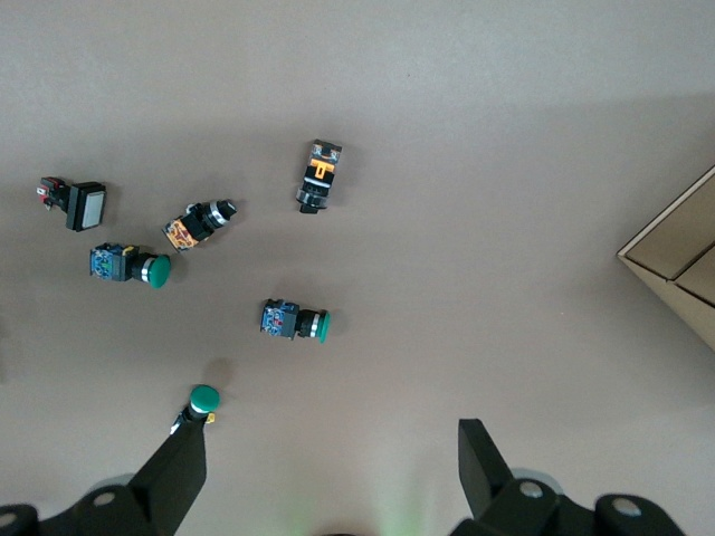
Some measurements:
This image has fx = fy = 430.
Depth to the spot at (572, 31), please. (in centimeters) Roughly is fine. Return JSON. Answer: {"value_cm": 42}
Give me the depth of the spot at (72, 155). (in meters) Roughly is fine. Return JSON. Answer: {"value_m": 0.46}
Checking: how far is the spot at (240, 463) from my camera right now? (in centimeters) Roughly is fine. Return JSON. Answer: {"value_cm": 62}
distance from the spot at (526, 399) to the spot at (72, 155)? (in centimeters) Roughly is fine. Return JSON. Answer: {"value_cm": 63}
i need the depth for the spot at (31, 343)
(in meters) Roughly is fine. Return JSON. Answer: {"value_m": 0.55}
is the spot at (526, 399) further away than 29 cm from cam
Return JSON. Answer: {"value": true}
